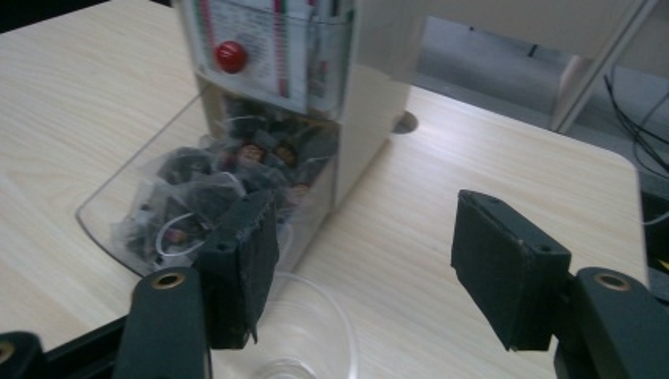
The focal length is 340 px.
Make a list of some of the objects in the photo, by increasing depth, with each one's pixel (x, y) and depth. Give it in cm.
- white dispenser box: [297, 98]; 20.4 cm
- small plastic bag: [209, 198]; 21.5 cm
- small plastic bag: [158, 231]; 22.8 cm
- small plastic bag: [254, 176]; 24.3 cm
- small plastic bag: [179, 166]; 25.0 cm
- small plastic bag: [305, 177]; 25.2 cm
- small plastic bag: [237, 128]; 25.7 cm
- black cable: [635, 131]; 152.5 cm

